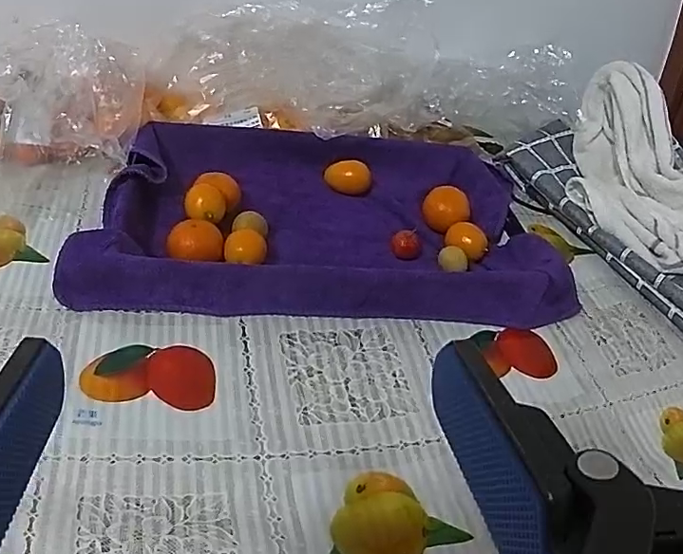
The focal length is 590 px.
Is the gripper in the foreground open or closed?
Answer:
Open
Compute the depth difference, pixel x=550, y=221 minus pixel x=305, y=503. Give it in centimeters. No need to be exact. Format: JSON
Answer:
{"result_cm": 28}
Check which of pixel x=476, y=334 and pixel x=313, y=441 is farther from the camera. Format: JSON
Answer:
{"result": "pixel x=476, y=334"}
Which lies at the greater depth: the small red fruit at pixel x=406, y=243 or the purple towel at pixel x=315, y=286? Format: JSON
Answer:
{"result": "small red fruit"}
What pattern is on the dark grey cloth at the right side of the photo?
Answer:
White grid check
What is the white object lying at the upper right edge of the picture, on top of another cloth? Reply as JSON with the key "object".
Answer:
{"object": "white towel"}
